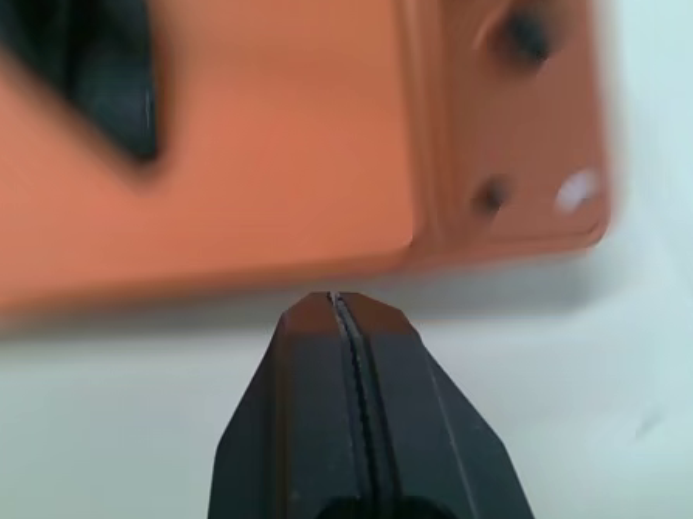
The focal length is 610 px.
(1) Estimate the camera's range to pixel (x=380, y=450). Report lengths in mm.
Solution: approx. 63 mm
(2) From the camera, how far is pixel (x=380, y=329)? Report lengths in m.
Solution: approx. 0.079 m
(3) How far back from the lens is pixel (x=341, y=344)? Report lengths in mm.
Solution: approx. 77 mm
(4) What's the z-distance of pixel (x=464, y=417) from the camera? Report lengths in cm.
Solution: approx. 6.8 cm
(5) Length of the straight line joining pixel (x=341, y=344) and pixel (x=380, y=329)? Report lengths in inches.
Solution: approx. 0.2 in
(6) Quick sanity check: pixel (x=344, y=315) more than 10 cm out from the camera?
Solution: no
